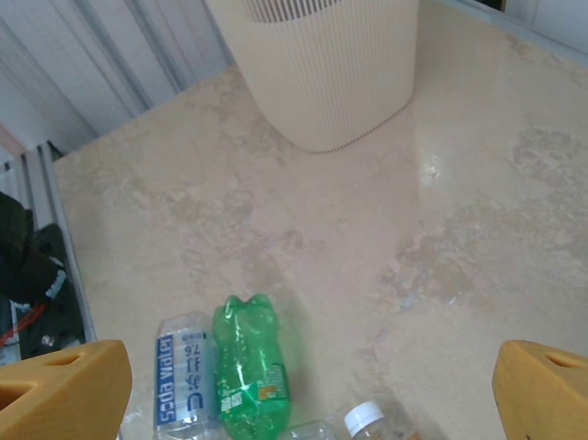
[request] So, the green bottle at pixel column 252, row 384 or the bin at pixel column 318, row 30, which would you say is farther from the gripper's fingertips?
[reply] the bin
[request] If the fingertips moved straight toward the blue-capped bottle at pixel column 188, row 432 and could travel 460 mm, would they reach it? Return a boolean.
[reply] true
